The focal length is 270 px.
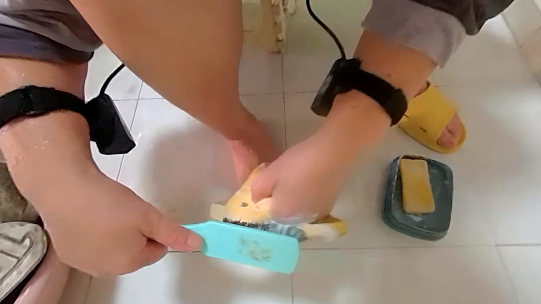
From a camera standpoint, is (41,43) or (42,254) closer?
(41,43)

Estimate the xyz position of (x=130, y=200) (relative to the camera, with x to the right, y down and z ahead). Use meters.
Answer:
(-0.126, 0.044, 0.247)

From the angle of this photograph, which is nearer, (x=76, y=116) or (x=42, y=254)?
(x=76, y=116)

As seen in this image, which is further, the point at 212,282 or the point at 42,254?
the point at 212,282

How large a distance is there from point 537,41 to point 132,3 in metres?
0.863

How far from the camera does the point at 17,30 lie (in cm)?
23.5

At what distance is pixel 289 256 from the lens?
0.868 feet

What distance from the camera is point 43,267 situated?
0.329 m

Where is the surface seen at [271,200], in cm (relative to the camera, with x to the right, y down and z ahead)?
(0.1, 5.2, 29.3)

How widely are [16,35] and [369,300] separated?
21.53 inches

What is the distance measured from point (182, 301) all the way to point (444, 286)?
1.429ft

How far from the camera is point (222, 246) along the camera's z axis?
0.275 m

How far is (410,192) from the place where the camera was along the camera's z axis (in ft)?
1.480

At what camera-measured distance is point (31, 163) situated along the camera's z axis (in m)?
0.216

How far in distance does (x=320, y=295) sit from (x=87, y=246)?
1.111 ft

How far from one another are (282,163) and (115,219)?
0.161 m

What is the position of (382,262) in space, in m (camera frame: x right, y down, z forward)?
(0.191, 0.189, 0.466)

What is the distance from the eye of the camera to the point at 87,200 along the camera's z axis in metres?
0.224

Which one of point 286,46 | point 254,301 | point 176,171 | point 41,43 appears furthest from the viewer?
point 286,46

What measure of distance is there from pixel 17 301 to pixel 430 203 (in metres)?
0.566

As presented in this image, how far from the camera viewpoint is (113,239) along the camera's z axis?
9.21 inches

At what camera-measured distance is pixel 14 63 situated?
0.236 m

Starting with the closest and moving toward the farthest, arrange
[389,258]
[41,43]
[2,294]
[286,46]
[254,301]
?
[41,43] → [2,294] → [254,301] → [389,258] → [286,46]
